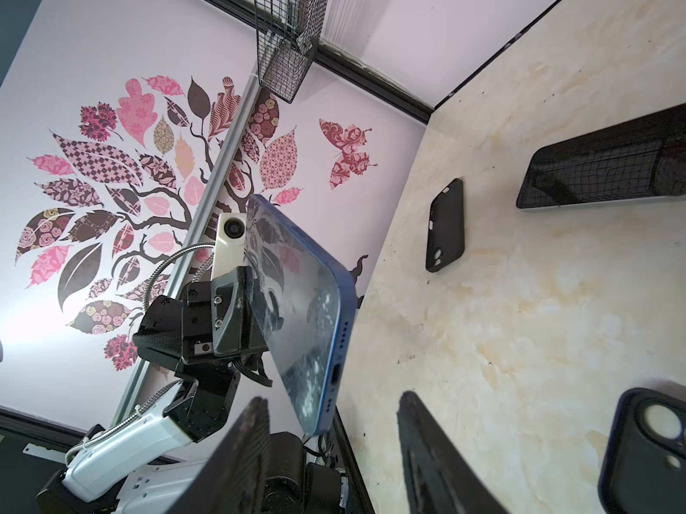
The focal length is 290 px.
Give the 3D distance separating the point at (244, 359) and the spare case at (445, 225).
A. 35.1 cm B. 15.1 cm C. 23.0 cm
A.
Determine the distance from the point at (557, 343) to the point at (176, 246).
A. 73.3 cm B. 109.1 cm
A.
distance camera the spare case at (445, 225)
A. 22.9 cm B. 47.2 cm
B.
